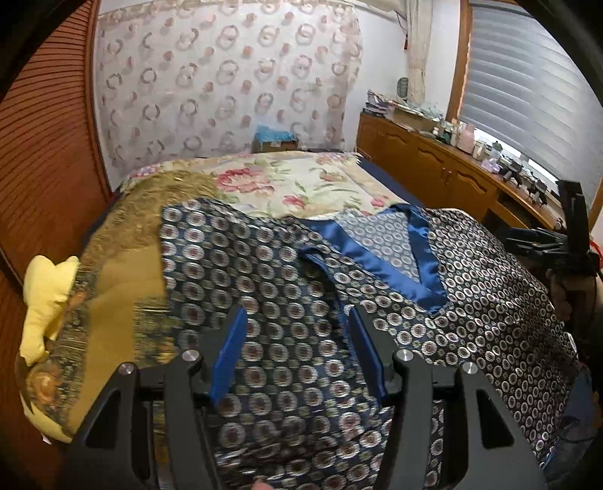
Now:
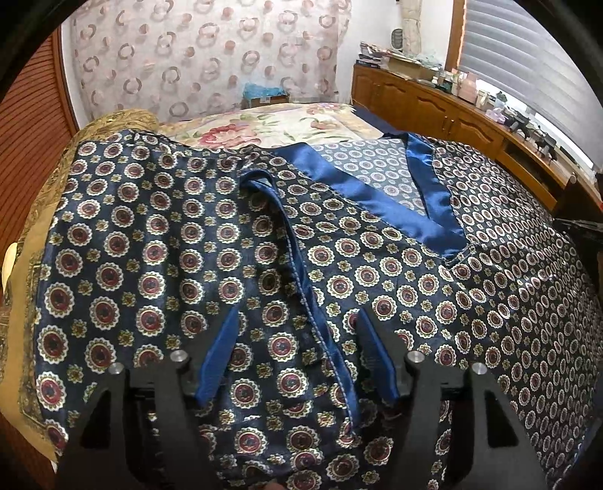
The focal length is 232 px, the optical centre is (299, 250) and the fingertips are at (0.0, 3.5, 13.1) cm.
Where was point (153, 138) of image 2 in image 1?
[223, 208]
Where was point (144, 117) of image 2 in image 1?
[210, 184]
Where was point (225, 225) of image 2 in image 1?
[290, 286]
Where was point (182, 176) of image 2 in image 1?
[254, 244]
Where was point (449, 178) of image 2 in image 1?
[439, 248]
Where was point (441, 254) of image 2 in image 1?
[428, 310]
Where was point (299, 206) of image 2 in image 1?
[334, 275]
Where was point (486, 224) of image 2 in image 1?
[464, 284]
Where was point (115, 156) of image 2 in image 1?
[200, 225]
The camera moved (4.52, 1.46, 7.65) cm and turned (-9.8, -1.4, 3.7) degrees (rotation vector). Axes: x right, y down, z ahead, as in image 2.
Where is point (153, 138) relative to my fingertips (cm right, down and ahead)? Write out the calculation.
In image 1: (223, 208)
Lens distortion: too large to triangulate
Depth by eye ≈ 15.6 cm
Right of the camera ≈ -12.8 cm
Down from the camera ≈ -9.8 cm
From the fingertips = (right, down, depth) - fingertips = (-12.8, -9.8, 15.6) - (0.0, 3.5, 13.1) = (-12.8, -13.3, 2.5) cm
Between the fingers? no
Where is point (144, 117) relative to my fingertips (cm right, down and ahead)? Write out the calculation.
In image 1: (210, 184)
Lens distortion: too large to triangulate
Depth by eye ≈ 16.6 cm
Right of the camera ≈ -15.6 cm
Down from the camera ≈ -13.4 cm
From the fingertips = (right, down, depth) - fingertips = (-15.6, -13.4, 16.6) - (0.0, 3.5, 13.1) = (-15.6, -16.9, 3.5) cm
Between the fingers? no
